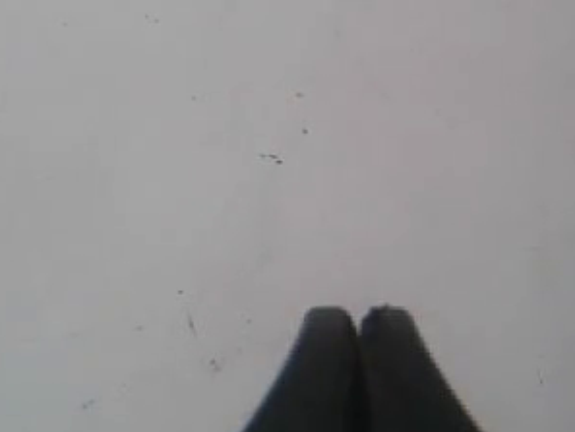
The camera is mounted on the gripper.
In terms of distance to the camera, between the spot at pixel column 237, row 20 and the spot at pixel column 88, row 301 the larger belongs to the spot at pixel column 237, row 20.
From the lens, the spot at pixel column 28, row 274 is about 29.5 cm away.
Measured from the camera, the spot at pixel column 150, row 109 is 33.9 cm away.
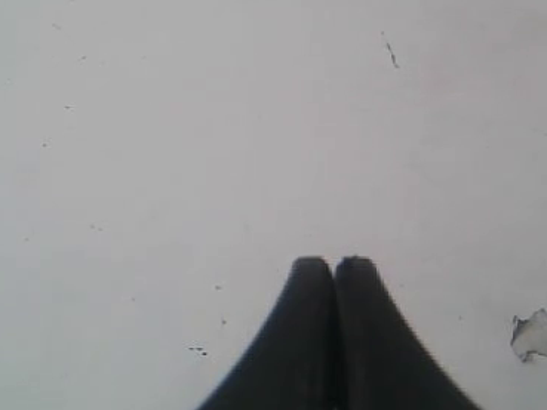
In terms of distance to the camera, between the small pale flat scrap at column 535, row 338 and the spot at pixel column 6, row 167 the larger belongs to the spot at pixel column 6, row 167.
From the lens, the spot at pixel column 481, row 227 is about 33.9 cm away.
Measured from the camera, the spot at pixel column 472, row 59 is 42.9 cm away.
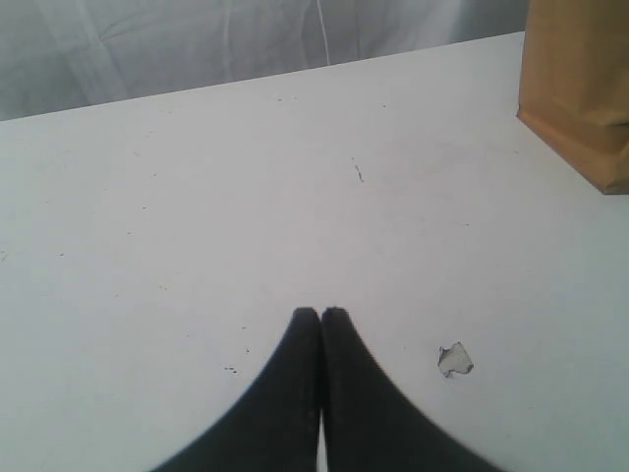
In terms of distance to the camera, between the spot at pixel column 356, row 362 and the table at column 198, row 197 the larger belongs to the table at column 198, row 197.
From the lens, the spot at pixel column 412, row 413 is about 7.4 cm away.
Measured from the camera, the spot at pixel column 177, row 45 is 72.3 cm away.
